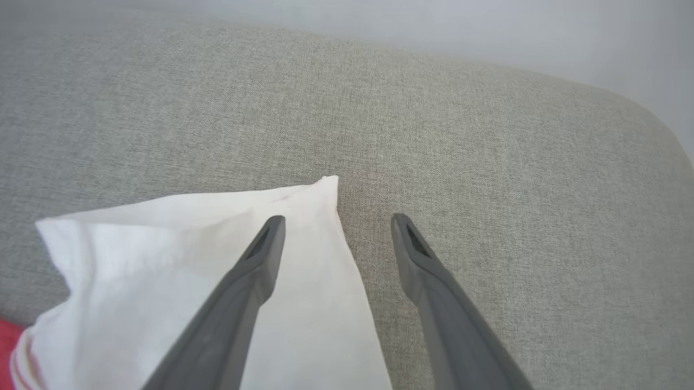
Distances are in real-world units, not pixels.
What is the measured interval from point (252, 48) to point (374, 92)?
3.48 inches

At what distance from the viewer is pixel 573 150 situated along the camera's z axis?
0.180 metres

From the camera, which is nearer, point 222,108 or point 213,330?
point 213,330

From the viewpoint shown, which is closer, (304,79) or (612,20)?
(304,79)

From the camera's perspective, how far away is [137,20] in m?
0.178

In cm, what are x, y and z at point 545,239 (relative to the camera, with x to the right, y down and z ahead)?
(11.3, 1.3, 15.1)

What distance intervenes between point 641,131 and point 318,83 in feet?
0.863

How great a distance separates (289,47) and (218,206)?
0.123 m

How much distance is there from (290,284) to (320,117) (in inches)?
3.88

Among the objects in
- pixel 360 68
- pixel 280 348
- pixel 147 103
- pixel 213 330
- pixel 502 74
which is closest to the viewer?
pixel 213 330

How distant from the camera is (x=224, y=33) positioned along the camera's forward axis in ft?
0.596

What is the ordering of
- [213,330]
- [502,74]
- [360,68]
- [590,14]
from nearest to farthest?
1. [213,330]
2. [360,68]
3. [502,74]
4. [590,14]

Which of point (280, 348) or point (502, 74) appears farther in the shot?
point (502, 74)

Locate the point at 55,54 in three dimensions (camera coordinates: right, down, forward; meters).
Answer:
(-0.188, -0.104, 0.158)

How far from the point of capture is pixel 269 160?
145 millimetres

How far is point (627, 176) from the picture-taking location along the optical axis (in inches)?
7.14

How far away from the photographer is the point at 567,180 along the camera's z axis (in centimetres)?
16.9

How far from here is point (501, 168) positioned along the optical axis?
6.45 inches

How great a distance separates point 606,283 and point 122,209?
26.4 centimetres

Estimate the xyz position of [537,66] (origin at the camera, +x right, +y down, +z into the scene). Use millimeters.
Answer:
(259, -206, 355)

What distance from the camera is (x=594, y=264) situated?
0.150 m

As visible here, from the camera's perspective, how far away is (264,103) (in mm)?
159

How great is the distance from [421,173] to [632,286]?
0.142 metres
